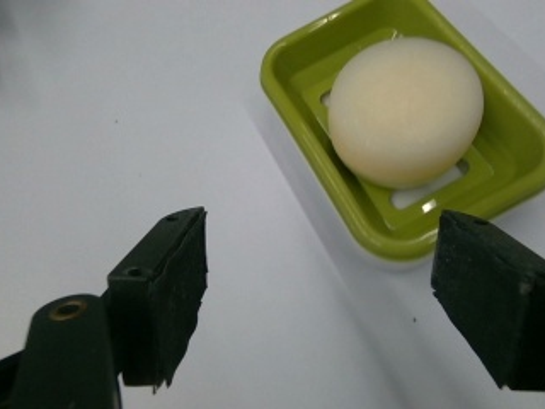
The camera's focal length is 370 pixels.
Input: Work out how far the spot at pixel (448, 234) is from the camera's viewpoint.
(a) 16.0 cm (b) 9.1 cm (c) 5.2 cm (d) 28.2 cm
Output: (b)
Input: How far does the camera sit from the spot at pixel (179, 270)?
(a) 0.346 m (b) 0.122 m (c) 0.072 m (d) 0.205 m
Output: (c)
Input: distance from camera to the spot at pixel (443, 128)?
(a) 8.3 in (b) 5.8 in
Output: (b)
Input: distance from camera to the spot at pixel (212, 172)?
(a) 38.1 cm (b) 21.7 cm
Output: (b)
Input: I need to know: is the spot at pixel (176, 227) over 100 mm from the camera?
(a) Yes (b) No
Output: (b)
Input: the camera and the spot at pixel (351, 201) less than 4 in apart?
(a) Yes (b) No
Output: (b)
